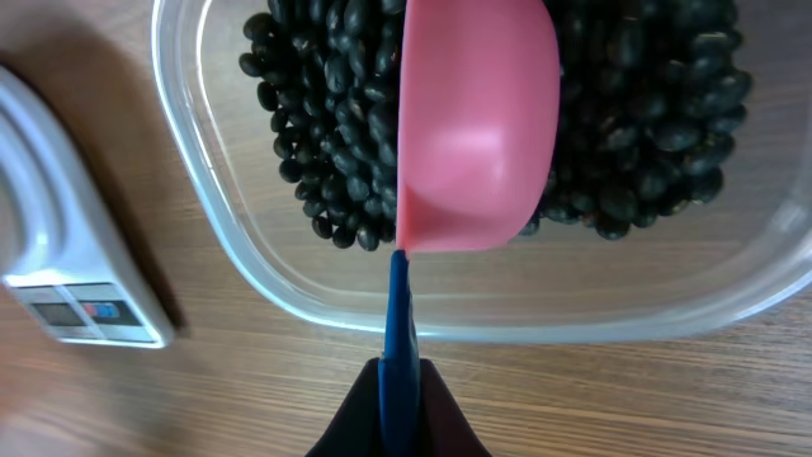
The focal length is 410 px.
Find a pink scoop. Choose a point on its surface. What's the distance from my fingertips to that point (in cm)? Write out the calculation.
Where the fingertips would meet: pixel (400, 378), depth ≈ 9.5 cm
Pink scoop: pixel (480, 74), depth ≈ 9.2 cm
Ahead = object depth - fingertip depth = 9.2 - 9.5 = -0.3 cm
Right of the fingertips ≈ 1.8 cm
Down from the fingertips ≈ -6.9 cm
Distance = sqrt(ahead^2 + right^2 + down^2) = sqrt((-0.3)^2 + 1.8^2 + (-6.9)^2) = 7.1 cm
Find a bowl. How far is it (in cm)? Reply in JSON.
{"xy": [565, 287], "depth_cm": 17.8}
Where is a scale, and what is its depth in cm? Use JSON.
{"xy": [69, 271], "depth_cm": 28.6}
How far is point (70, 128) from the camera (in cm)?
25.9
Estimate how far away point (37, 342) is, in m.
0.420
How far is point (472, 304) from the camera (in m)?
0.199
